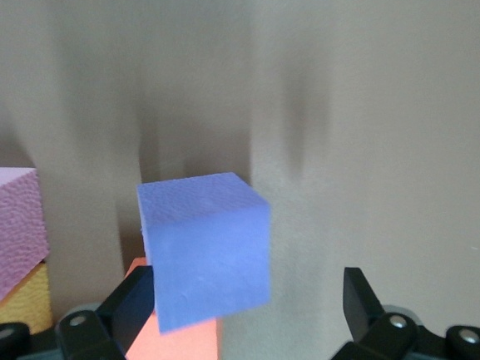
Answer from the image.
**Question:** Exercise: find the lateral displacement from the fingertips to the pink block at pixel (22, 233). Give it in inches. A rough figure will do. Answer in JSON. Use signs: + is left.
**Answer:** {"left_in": 5}

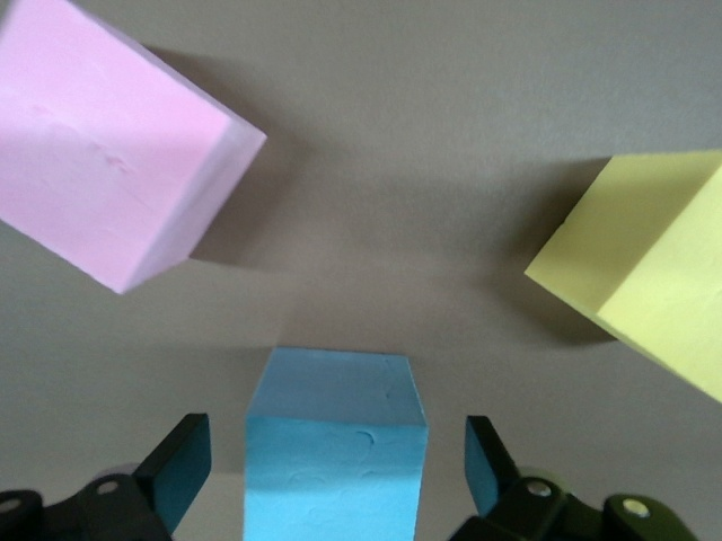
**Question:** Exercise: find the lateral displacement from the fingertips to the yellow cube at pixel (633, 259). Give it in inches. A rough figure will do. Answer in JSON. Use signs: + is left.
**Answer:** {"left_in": -4}

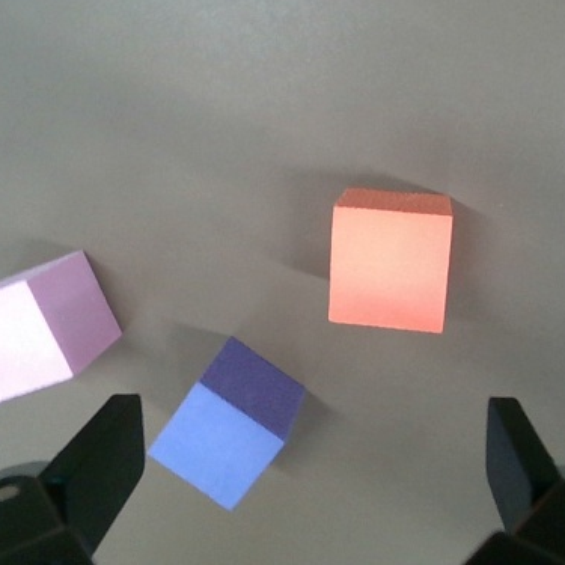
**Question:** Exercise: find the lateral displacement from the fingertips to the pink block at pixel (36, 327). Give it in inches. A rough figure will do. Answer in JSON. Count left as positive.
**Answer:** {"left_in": 7}

